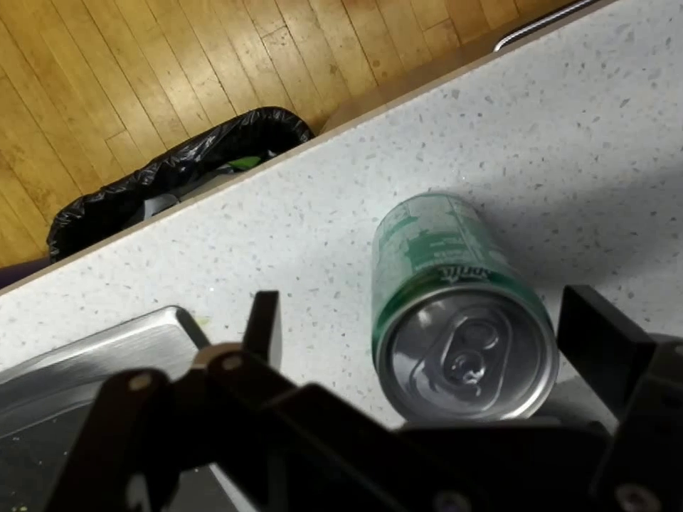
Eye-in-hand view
The camera is separated from the can located at column 442, row 249 by 176 mm.
From the camera's viewpoint, the farther of the spot at column 343, row 473 and the spot at column 406, row 403 is the spot at column 406, row 403.
Seen from the camera, the spot at column 533, row 205 lies at a depth of 245 mm.
In this photo, of the spot at column 489, row 124 and the spot at column 536, row 365, the one closer to the camera is the spot at column 536, row 365.
The spot at column 467, row 226 is at a depth of 199 mm.
